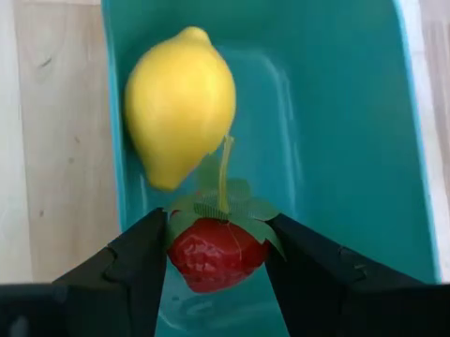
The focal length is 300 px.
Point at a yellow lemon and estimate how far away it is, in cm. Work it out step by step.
Pixel: (179, 103)
Endpoints: (130, 136), (232, 78)
Size in the image = sqrt((232 - 130)**2 + (136 - 78)**2) = 117 px
Real size ~ 4.3 cm
Depth = focal length * real size / size in the image = 300 * 4.3 / 117 = 11.0 cm
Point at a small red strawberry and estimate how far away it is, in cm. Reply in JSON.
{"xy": [215, 260], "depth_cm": 7.9}
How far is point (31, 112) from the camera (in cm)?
12.6
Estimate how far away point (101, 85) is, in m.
0.135
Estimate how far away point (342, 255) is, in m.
0.070
